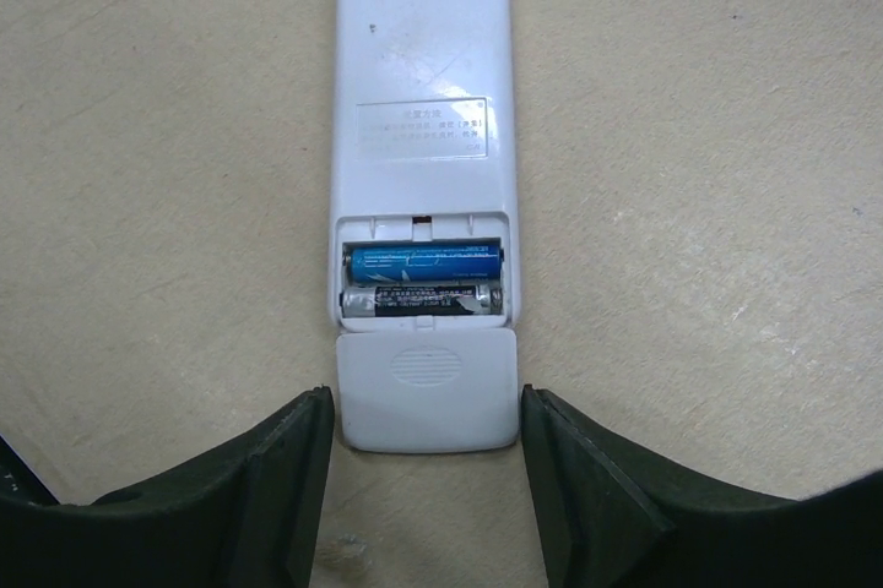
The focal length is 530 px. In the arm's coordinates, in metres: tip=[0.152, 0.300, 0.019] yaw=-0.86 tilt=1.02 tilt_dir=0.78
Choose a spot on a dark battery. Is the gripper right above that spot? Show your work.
Dark battery: at (379, 300)
Where the gripper would land: (427, 395)
Gap right in the picture ≈ -0.013 m
Gap up in the picture ≈ 0.026 m
Picture right, in the arm's axes = (cos(yaw), sin(yaw)) = (cos(-0.86), sin(-0.86)) = (0.652, -0.758)
Picture up, in the arm's axes = (-sin(yaw), cos(yaw)) = (0.758, 0.652)
Move = gap right × picture right + gap up × picture up = -0.013 × (0.652, -0.758) + 0.026 × (0.758, 0.652) = (0.011, 0.027) m
Target = tip + move = (0.152, 0.300) + (0.011, 0.027) = (0.163, 0.327) m
Length of the move = √(0.011² + 0.027²) = 0.029 m
Lined up (within 0.02 m)? 0.029 ≥ 0.02, so no
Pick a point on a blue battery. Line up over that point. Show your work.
Blue battery: at (426, 262)
Where the gripper would land: (427, 395)
Gap right in the picture ≈ 0.000 m
Gap up in the picture ≈ 0.037 m
Picture right, in the arm's axes = (cos(yaw), sin(yaw)) = (cos(-0.86), sin(-0.86)) = (0.652, -0.758)
Picture up, in the arm's axes = (-sin(yaw), cos(yaw)) = (0.758, 0.652)
Move = gap right × picture right + gap up × picture up = 0.000 × (0.652, -0.758) + 0.037 × (0.758, 0.652) = (0.028, 0.024) m
Target = tip + move = (0.152, 0.300) + (0.028, 0.024) = (0.180, 0.324) m
Length of the move = √(0.028² + 0.024²) = 0.037 m
Lined up before moving (within 0.02 m)? 0.037 ≥ 0.02, so no
